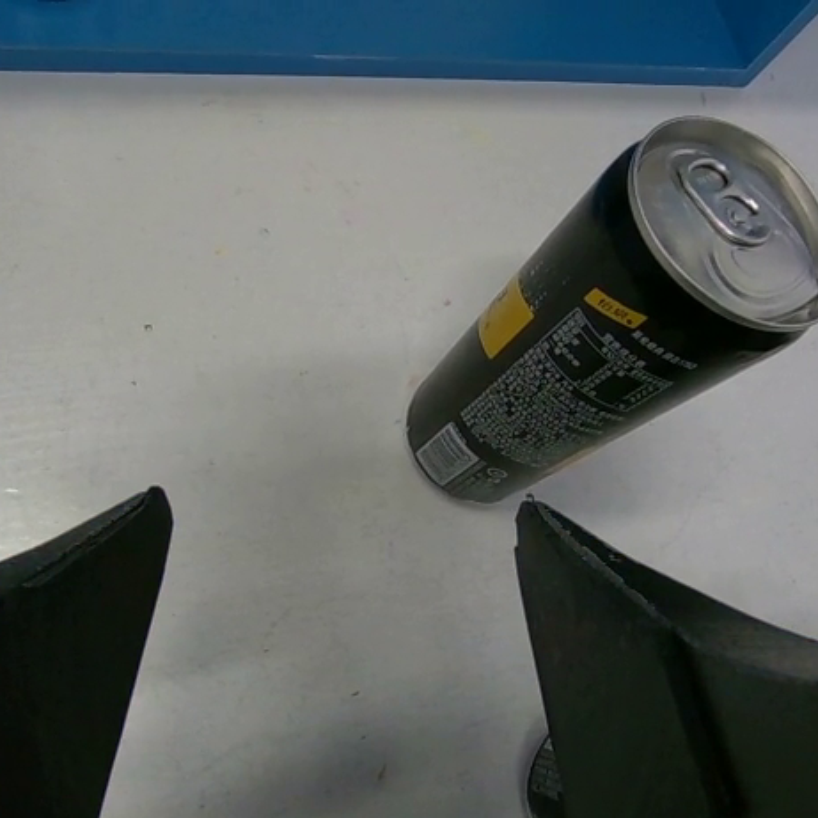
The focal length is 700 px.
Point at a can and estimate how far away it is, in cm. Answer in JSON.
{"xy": [692, 265], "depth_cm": 14.1}
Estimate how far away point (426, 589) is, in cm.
25.6
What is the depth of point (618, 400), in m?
0.173
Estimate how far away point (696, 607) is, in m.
0.089
